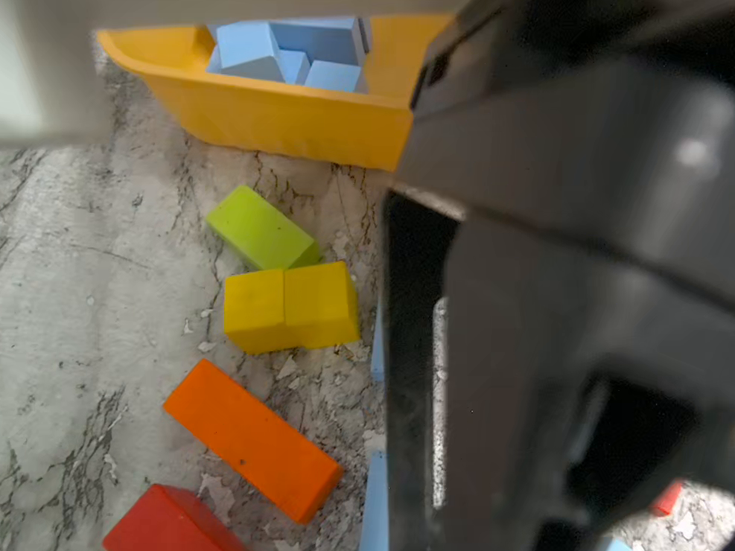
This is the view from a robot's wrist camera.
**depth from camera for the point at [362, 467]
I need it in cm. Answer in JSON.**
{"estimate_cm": 23.0}

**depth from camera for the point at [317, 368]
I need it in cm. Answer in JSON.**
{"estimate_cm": 25.6}

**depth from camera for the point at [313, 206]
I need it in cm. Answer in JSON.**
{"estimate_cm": 30.1}

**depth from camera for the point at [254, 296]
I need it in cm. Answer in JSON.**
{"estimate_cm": 24.8}

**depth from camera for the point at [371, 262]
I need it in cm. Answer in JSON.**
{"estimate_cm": 27.8}

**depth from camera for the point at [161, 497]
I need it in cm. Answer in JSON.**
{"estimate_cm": 21.4}

